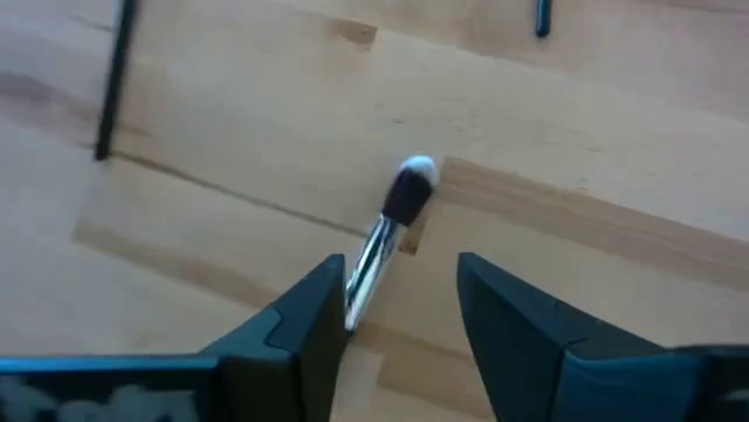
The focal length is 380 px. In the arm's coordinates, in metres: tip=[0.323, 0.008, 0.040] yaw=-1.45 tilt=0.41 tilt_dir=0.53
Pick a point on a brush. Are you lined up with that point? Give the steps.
Brush: at (414, 183)
Spot straight below the gripper: (419, 254)
Gap right in the picture ≈ -0.001 m
Gap up in the picture ≈ 0.029 m
Picture right, in the arm's axes = (cos(yaw), sin(yaw)) = (cos(-1.45), sin(-1.45)) = (0.121, -0.993)
Picture up, in the arm's axes = (-sin(yaw), cos(yaw)) = (0.993, 0.121)
Move = gap right × picture right + gap up × picture up = -0.001 × (0.121, -0.993) + 0.029 × (0.993, 0.121) = (0.029, 0.005) m
Target = tip + move = (0.323, 0.008) + (0.029, 0.005) = (0.352, 0.013) m
Distance to move = √(0.029² + 0.005²) = 0.029 m
Lined up (within 0.02 m)? 0.029 ≥ 0.02, so no
